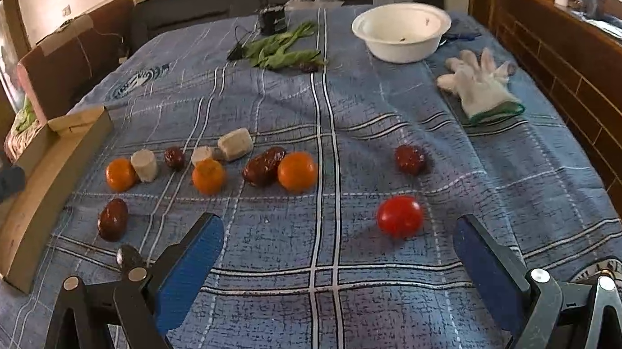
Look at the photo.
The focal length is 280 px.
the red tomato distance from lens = 17.6 centimeters.
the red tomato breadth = 3.3 centimeters.
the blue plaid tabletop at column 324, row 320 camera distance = 13.8 centimeters.
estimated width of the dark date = 2.9 centimeters.
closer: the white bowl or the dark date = The dark date.
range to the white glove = 28.9 centimeters.
